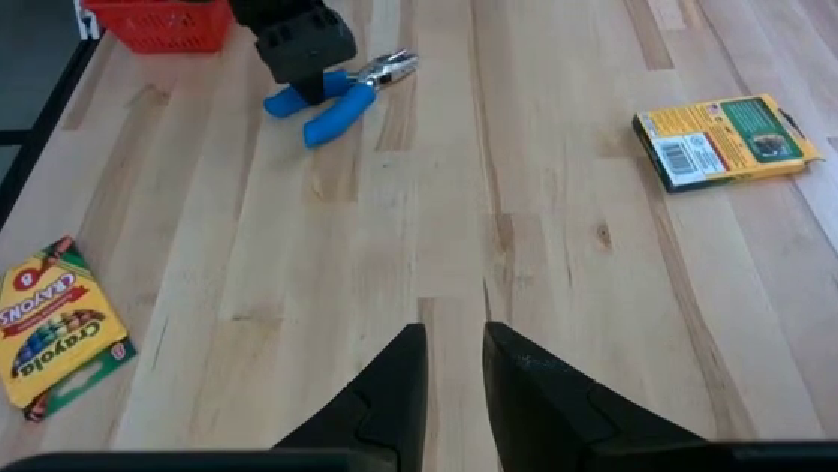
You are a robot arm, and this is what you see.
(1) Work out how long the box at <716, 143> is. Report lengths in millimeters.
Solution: 113
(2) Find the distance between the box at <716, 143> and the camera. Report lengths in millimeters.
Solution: 358
